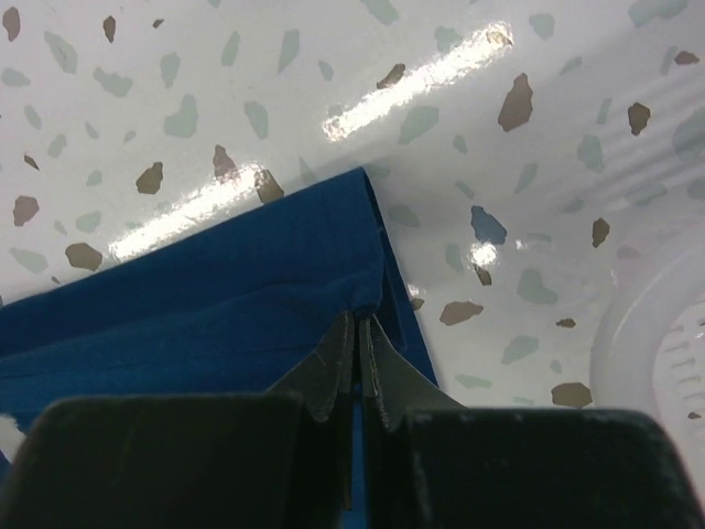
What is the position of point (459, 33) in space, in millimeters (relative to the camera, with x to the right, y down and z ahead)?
(40, -97, 176)

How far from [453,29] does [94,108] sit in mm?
169

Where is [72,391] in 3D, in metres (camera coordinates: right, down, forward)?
(-0.175, 0.073, 0.259)

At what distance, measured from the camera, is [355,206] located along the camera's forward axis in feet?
0.658

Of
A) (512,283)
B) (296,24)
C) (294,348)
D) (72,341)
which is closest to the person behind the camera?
(296,24)

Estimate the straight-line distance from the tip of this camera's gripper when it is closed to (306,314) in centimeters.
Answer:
7.8

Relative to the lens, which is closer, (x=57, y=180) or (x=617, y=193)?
(x=617, y=193)

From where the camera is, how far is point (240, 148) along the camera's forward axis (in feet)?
0.663

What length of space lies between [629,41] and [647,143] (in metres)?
0.041

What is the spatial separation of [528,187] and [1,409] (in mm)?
335

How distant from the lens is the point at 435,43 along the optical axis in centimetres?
17.8

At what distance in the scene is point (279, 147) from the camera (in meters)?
0.200

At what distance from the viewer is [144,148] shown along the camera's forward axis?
208 millimetres

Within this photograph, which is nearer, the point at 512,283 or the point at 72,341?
the point at 512,283

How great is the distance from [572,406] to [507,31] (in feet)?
0.595

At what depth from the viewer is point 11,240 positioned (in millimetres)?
234

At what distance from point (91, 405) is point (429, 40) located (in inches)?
7.31

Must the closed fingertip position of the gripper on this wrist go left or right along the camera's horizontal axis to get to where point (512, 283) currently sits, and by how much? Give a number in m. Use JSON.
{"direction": "right", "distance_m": 0.073}

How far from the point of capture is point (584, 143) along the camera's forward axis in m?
0.182

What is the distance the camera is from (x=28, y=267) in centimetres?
23.8

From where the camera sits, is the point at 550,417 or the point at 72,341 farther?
the point at 72,341

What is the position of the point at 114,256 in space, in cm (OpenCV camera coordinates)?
(-13.2, -0.8, 22.9)

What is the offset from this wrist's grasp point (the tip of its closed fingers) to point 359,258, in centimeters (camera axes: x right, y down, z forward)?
(0.1, -2.4, 6.0)

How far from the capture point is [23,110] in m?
0.210

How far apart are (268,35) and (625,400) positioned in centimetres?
24.2

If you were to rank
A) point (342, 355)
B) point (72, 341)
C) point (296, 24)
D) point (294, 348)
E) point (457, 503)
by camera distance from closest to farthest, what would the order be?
point (457, 503)
point (342, 355)
point (296, 24)
point (294, 348)
point (72, 341)

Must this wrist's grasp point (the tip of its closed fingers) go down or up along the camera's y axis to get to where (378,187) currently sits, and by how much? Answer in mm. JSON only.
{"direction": "up", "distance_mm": 56}
